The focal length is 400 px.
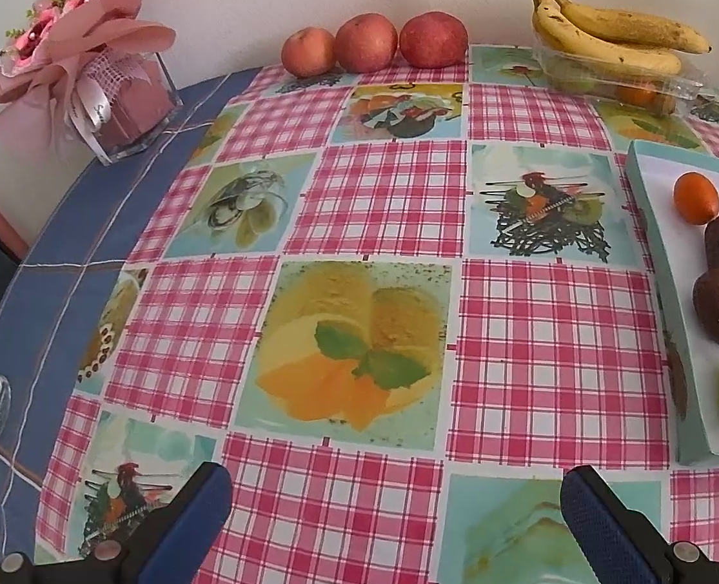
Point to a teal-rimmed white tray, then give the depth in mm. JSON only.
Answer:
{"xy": [660, 254], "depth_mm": 190}

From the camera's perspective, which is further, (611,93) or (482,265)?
(611,93)

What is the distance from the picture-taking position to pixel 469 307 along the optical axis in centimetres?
22.5

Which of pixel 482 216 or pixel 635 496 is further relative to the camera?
pixel 482 216

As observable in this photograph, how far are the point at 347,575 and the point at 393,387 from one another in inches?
4.03

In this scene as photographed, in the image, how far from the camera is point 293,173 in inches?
13.18

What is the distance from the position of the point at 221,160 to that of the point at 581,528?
0.415 metres

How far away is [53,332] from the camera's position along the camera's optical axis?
0.312 meters

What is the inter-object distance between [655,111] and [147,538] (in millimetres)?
501

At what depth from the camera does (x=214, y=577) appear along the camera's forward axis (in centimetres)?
16.0

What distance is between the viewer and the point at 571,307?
20.9 centimetres

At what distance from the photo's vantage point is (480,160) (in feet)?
0.965

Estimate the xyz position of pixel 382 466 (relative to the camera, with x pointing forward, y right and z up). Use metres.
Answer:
(0.184, 0.010, -0.087)

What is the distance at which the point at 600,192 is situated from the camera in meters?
0.255

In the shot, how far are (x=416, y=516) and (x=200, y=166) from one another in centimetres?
38.5

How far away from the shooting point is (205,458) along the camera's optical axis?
0.206m

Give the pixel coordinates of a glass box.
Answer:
(90, 70)

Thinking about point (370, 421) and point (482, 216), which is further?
point (482, 216)

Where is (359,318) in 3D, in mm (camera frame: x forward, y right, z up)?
(237, 0, -16)
